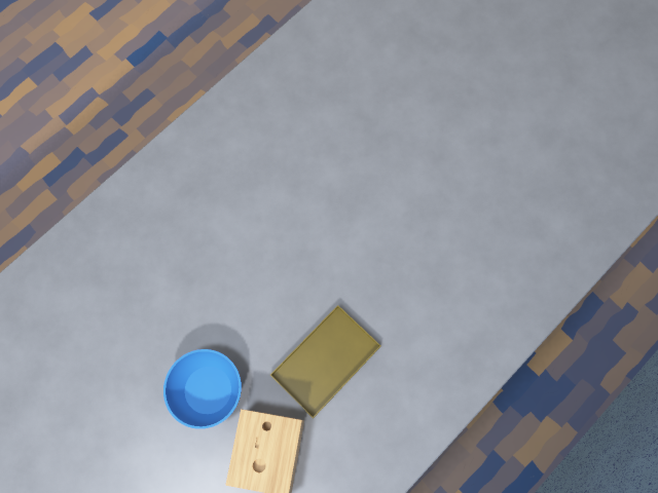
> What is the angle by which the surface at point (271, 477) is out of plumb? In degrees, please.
90 degrees
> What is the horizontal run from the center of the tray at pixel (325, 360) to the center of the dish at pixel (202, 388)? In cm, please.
18.4 centimetres
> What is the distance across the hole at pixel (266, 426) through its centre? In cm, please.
1.3 centimetres
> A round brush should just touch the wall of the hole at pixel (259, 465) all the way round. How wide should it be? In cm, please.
1.9 centimetres
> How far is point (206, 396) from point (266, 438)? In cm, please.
13.0 centimetres
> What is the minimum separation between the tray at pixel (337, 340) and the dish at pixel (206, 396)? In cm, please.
4.6 centimetres
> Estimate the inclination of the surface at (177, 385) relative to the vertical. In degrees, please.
29 degrees
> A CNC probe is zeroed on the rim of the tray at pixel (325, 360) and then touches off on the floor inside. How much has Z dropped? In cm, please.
1.2 centimetres
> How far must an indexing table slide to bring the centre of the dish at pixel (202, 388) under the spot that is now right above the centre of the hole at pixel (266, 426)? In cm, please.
11.1 centimetres
